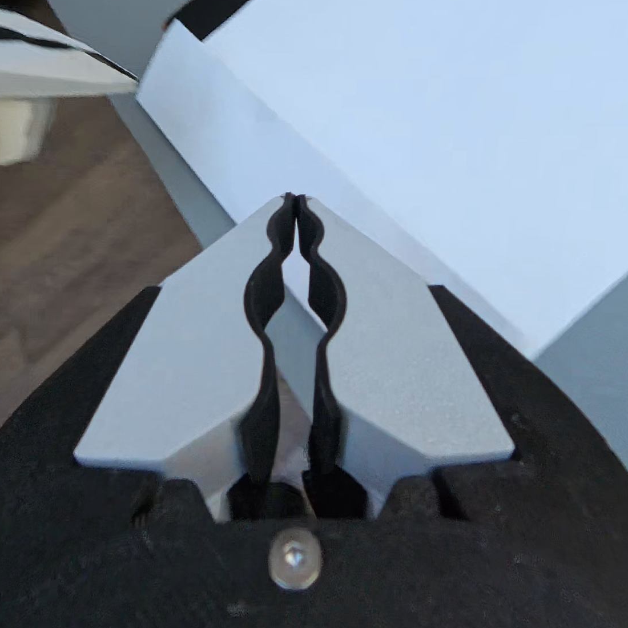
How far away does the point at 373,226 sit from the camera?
221 mm

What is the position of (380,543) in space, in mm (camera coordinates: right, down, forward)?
(7, 24, 57)

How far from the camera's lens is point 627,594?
5.8cm

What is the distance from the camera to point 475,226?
207mm

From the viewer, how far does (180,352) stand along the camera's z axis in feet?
0.27

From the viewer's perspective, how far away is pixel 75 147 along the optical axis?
1.58m

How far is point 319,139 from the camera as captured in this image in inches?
9.57

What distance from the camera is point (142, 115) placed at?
0.29 m

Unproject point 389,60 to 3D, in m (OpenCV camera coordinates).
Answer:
(0.042, -0.146, 0.241)

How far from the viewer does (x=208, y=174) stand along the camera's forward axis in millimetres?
261

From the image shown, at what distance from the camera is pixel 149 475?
0.07m
